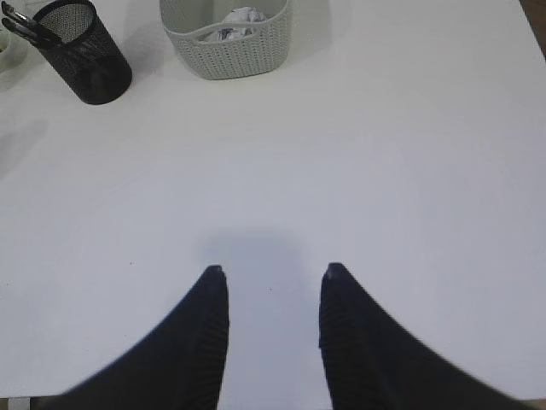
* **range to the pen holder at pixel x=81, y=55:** 0.484 m.
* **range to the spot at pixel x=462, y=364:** 0.365 m.
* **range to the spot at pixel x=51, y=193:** 0.503 m.
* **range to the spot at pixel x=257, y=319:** 0.405 m.
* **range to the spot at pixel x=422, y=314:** 0.386 m.
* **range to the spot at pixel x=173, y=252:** 0.447 m.
